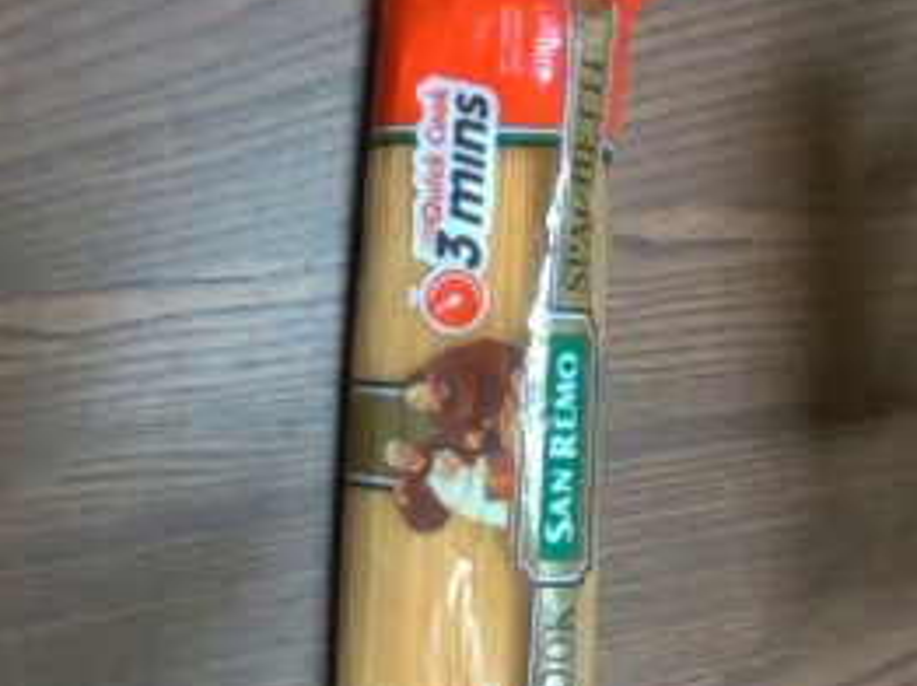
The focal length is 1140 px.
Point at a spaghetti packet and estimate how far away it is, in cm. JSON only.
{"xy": [474, 400], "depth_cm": 33.6}
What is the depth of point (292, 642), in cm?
36.1
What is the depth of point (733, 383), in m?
0.40
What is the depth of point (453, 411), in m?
0.34
